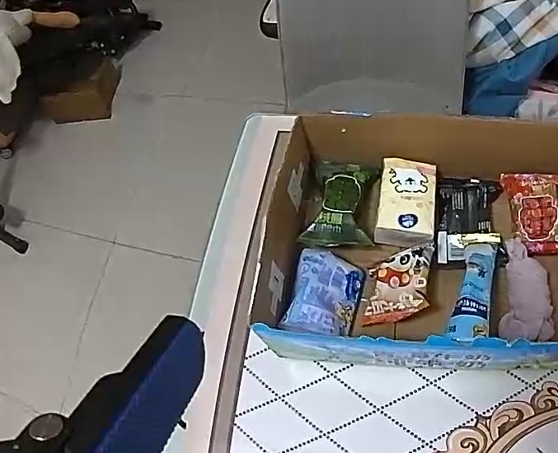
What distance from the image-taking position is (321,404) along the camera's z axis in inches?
20.00

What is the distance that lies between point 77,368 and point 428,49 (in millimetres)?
1271

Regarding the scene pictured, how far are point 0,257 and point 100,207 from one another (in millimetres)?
455

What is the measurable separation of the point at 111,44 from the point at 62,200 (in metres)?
0.646

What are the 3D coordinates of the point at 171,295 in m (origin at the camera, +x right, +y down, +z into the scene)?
(-0.311, 0.197, 1.425)

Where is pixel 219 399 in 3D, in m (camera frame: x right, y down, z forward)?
(-0.072, 0.188, 0.535)

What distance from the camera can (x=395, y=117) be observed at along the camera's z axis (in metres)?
0.526

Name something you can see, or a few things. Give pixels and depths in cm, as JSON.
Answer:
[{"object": "purple cloth", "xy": [524, 291], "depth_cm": 46.3}, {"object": "blue tube pack", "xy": [476, 291], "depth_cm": 44.3}, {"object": "red pack", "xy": [537, 213], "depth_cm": 50.7}, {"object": "green pack", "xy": [339, 203], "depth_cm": 54.9}, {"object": "yellow tissue pack", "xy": [405, 200], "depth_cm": 53.7}, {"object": "black pack", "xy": [466, 209], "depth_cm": 53.9}]

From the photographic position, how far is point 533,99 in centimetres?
104.0

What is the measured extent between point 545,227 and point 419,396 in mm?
229

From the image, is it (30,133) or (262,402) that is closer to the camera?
(262,402)

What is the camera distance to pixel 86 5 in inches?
69.21

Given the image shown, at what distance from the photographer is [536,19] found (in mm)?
896

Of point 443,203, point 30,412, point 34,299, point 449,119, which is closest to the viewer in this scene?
point 449,119

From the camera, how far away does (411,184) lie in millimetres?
544

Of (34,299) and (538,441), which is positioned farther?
(34,299)

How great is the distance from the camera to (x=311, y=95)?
107.7 centimetres

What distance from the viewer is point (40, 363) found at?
1.409 m
